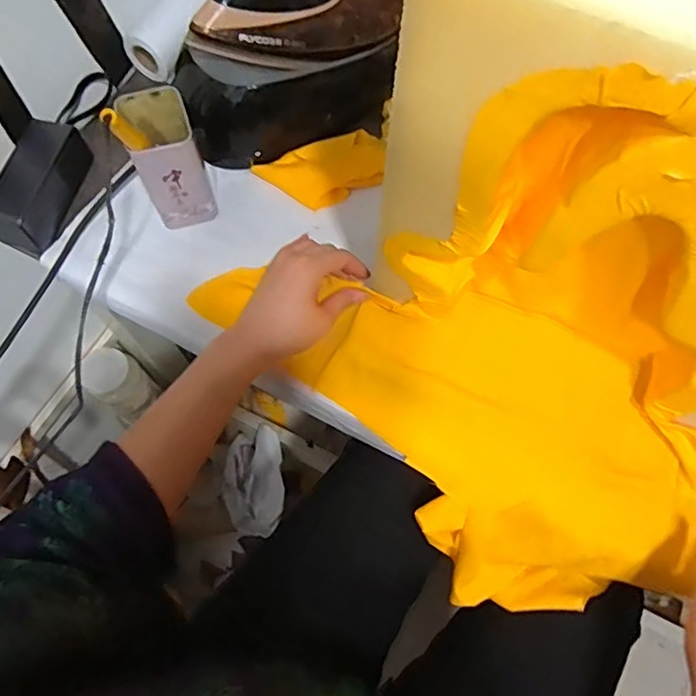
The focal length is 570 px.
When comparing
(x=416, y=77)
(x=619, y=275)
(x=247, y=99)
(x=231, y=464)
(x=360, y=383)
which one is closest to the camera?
(x=416, y=77)

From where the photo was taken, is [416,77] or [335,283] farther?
[335,283]

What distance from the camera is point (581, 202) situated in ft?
1.071

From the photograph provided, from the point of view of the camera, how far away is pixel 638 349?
501mm

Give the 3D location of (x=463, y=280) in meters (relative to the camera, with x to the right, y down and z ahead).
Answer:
(0.097, -0.057, 0.483)

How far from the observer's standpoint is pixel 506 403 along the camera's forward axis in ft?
1.657

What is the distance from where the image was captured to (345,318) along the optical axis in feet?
1.749

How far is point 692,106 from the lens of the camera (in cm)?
25.0

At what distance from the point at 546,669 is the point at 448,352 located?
0.295 metres

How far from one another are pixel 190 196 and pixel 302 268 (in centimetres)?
17.7

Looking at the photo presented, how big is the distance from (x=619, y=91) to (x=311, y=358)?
13.25 inches

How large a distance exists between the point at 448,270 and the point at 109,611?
0.352m

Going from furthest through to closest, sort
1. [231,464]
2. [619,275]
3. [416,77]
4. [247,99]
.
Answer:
[231,464] → [247,99] → [619,275] → [416,77]

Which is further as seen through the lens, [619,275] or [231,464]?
[231,464]

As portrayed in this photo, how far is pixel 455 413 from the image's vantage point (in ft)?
1.687

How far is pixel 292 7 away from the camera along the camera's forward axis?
21.75 inches

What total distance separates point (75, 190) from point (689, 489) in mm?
666

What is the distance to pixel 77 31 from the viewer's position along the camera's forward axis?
2.047 feet

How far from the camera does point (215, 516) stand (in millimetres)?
1202

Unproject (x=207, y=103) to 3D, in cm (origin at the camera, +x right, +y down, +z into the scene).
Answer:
(-14.8, -25.7, 60.1)

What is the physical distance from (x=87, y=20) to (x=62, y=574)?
1.891ft

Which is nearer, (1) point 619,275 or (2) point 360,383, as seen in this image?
(1) point 619,275

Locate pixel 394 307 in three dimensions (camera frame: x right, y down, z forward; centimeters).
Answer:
(4.2, -3.8, 52.5)
